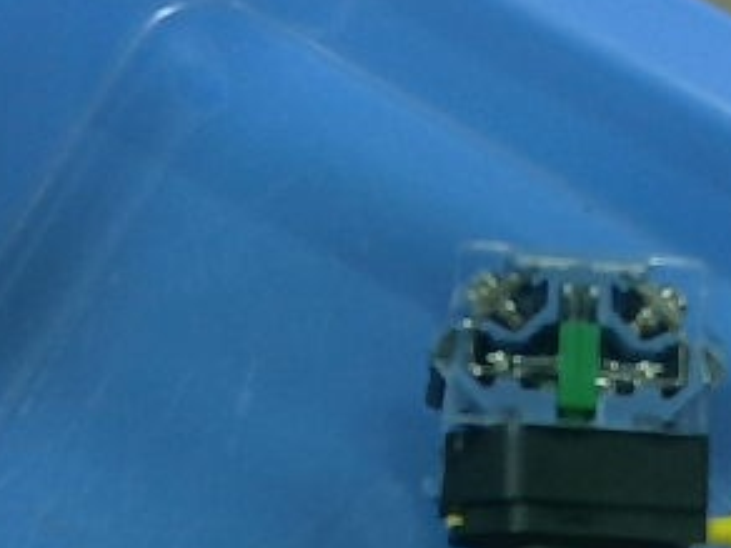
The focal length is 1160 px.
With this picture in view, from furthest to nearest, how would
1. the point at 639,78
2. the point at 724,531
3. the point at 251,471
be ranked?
the point at 251,471 → the point at 639,78 → the point at 724,531

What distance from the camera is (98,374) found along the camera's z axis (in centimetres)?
21.5

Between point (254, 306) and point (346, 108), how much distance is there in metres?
0.041

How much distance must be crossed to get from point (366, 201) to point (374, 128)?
0.046 feet

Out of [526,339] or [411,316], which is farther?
[411,316]

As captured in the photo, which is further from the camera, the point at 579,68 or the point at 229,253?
the point at 229,253

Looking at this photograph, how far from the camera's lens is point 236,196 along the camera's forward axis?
0.220 m

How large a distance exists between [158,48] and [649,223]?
0.097m

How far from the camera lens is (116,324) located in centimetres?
21.6

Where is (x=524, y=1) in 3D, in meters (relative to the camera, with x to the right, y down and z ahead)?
(0.025, -0.042, 0.185)

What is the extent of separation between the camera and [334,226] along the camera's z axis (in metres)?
0.218

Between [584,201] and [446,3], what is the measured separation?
0.046 metres

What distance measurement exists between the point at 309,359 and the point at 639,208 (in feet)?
0.215

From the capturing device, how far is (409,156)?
21.9cm

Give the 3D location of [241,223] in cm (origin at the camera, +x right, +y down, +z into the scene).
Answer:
(-2.3, -0.9, 21.9)

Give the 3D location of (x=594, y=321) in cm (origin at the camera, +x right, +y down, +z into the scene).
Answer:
(2.9, 0.6, 14.3)

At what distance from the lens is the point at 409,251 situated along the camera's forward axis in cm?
21.6

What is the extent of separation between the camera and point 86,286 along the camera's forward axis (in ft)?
0.715

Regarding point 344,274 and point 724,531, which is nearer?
point 724,531

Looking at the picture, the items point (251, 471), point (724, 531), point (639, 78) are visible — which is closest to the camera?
point (724, 531)

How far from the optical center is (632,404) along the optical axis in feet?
0.452

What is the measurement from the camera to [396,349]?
0.213m
